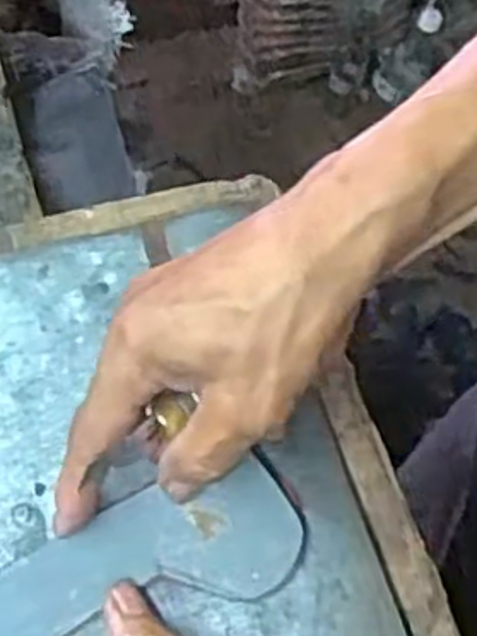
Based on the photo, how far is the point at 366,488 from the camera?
0.411m

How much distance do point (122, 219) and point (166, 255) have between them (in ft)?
0.097

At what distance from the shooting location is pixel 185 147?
1.614m

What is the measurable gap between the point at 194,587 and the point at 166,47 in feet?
4.826

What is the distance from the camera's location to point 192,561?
38.5 cm

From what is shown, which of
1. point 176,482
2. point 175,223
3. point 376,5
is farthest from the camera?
point 376,5

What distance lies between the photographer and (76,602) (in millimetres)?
374

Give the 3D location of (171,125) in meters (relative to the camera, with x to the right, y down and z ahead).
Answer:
(-0.111, -0.322, 1.632)

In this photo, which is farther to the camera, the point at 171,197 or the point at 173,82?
the point at 173,82

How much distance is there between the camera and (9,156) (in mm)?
510

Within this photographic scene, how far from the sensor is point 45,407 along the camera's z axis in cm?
40.9

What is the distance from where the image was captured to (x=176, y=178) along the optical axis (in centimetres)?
162.8

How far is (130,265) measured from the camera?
439mm

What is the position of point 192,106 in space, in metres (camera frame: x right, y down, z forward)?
(-0.077, -0.359, 1.655)

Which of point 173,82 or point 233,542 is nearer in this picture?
point 233,542

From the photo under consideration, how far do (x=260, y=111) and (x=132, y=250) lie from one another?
128.6 centimetres

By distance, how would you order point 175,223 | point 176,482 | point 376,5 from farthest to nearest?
point 376,5 > point 175,223 > point 176,482

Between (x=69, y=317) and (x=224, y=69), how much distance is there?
137.4 centimetres

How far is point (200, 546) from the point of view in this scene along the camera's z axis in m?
0.387

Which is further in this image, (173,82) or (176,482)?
(173,82)

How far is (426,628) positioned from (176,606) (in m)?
0.092

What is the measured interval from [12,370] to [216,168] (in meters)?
1.286

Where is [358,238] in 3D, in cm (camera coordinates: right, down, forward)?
(3.9, -2.7, 33.0)
